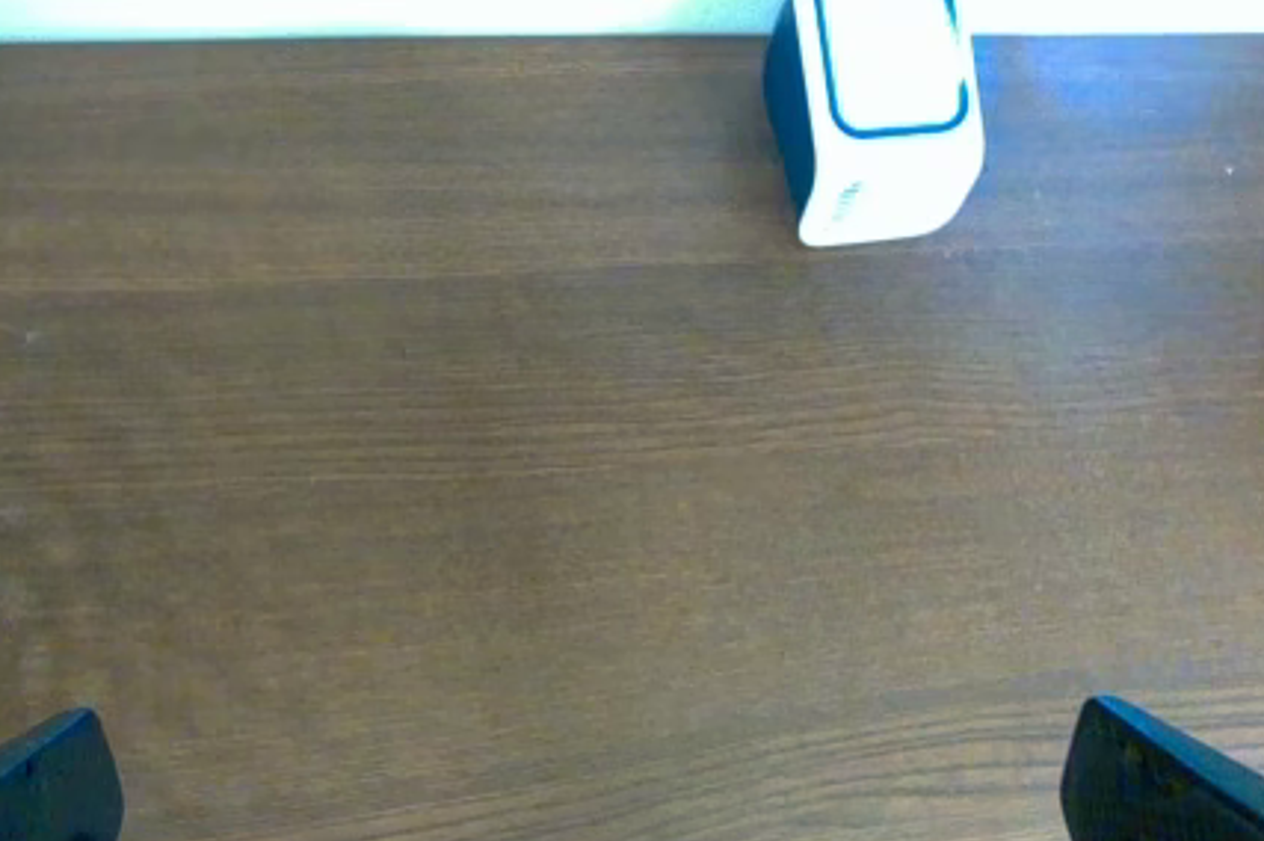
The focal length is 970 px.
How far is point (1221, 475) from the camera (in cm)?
49.4
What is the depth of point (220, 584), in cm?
41.1
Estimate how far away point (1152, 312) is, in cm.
52.4
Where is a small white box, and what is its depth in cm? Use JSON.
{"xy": [874, 108], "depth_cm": 45.8}
